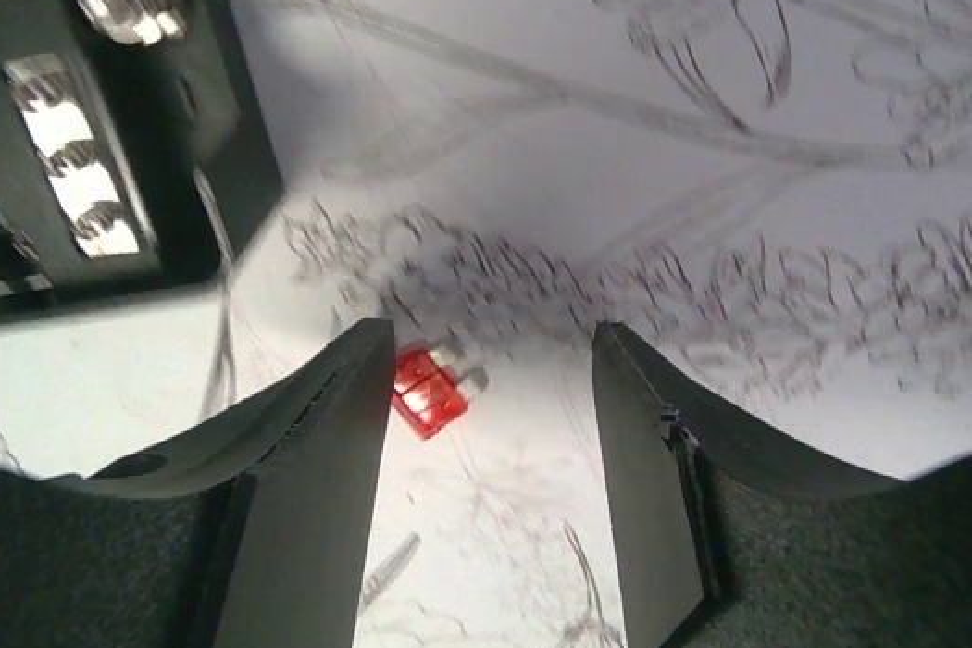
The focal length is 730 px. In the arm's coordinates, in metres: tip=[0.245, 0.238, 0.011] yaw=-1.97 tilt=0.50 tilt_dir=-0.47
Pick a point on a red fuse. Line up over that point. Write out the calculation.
Red fuse: pixel (430, 398)
Where the gripper would land: (476, 328)
Gap right in the image ~ -0.010 m
Gap up in the image ~ -0.016 m
Image right, in the arm's axes = (cos(yaw), sin(yaw)) = (cos(-1.97), sin(-1.97)) = (-0.389, -0.921)
Image up, in the arm's axes = (-sin(yaw), cos(yaw)) = (0.921, -0.389)
Move = gap right * image right + gap up * image up = -0.010 * (-0.389, -0.921) + (-0.016) * (0.921, -0.389) = (-0.011, 0.015) m
Target = tip + move = (0.245, 0.238) + (-0.011, 0.015) = (0.234, 0.253) m
Distance to move = sqrt((-0.011)**2 + 0.015**2) = 0.019 m
Lined up already (within 0.02 m)? 0.019 < 0.02, so yes
